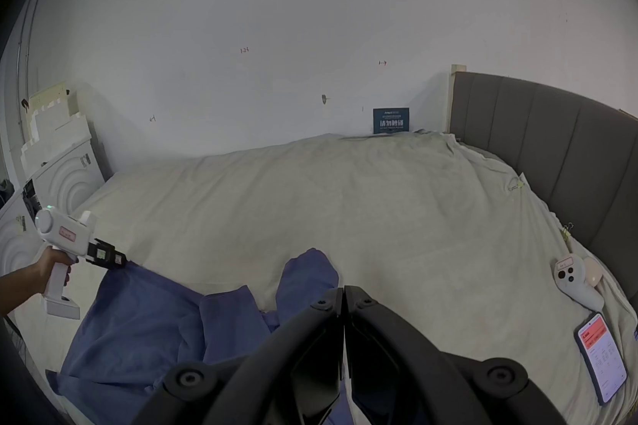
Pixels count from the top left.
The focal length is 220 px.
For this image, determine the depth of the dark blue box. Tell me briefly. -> 1.008 m.
